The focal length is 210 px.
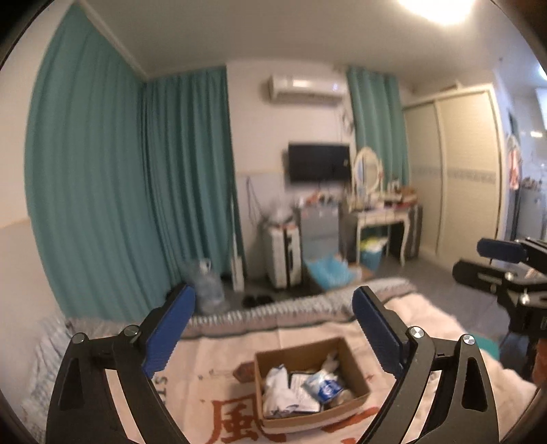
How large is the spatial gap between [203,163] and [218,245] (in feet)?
2.951

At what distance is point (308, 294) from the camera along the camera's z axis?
1.906 meters

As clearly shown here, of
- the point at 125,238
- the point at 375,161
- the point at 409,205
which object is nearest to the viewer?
the point at 125,238

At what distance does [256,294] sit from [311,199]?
109.2cm

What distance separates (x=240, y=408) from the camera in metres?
0.360

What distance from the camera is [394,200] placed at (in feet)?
6.910

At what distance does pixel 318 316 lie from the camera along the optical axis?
654 mm

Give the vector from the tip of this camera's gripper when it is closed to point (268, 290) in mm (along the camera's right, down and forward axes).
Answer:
(-34, 571, 1930)

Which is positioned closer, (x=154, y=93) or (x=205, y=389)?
(x=205, y=389)

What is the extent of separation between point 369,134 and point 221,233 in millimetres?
2097

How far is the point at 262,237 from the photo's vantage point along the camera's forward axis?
2153 mm

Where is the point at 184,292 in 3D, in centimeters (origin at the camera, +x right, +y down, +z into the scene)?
(-4.7, 3.4, 10.4)

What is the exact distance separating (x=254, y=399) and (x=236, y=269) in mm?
1824

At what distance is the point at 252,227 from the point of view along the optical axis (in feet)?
7.341

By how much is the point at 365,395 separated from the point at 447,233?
2.457 m

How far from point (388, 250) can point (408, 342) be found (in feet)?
9.301

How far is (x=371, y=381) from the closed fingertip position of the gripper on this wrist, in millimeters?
502

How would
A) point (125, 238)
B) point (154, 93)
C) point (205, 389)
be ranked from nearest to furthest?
point (205, 389) < point (125, 238) < point (154, 93)

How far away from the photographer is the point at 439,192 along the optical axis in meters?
1.882

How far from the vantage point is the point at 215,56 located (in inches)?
63.17

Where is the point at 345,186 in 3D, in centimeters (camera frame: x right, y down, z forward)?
(85.7, -49.4, 230.3)

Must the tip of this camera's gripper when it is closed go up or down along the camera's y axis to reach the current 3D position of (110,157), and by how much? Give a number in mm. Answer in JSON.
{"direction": "up", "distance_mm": 551}

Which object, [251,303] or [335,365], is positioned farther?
[251,303]

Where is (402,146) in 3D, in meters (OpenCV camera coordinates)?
(1.735, -1.106, 2.248)

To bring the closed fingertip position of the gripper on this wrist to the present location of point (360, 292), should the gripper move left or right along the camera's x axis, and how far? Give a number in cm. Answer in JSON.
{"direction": "right", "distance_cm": 4.9}

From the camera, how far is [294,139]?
209.8 cm

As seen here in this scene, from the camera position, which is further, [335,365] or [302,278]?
[302,278]
